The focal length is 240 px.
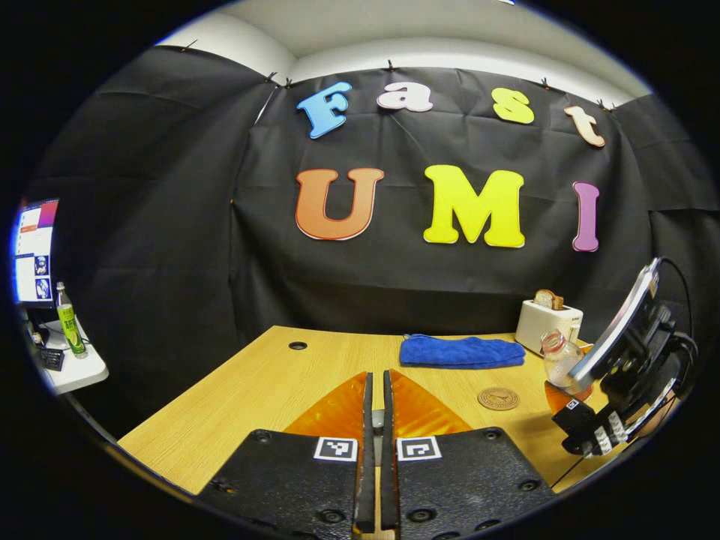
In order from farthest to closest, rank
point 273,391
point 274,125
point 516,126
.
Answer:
point 274,125
point 516,126
point 273,391

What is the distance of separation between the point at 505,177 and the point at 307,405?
34.77 inches

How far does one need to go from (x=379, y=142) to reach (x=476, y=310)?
726 millimetres

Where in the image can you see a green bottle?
(70, 328)

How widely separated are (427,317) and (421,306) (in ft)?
0.151

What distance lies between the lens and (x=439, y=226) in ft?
2.251

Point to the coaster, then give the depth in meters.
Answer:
[498, 398], 0.343 meters

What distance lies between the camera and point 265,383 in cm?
40.2

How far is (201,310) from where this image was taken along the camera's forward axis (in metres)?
0.666

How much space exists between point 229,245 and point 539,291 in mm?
1053

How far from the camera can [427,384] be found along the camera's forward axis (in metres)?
0.434

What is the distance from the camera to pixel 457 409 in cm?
33.2

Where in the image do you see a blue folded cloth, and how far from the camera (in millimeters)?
[462, 351], 535 millimeters

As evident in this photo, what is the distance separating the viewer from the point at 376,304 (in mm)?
720

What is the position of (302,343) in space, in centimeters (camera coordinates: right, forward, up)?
(-16.3, 62.7, -23.2)

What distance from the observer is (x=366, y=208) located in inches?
28.86

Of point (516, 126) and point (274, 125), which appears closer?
point (516, 126)

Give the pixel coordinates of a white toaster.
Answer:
(546, 320)

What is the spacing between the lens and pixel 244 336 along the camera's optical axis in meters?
0.794

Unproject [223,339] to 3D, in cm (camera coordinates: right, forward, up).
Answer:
(-49.6, 73.3, -27.8)

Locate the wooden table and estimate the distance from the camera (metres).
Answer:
[262,382], 0.404 metres

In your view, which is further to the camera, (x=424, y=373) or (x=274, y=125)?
(x=274, y=125)

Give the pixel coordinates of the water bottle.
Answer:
[560, 358]
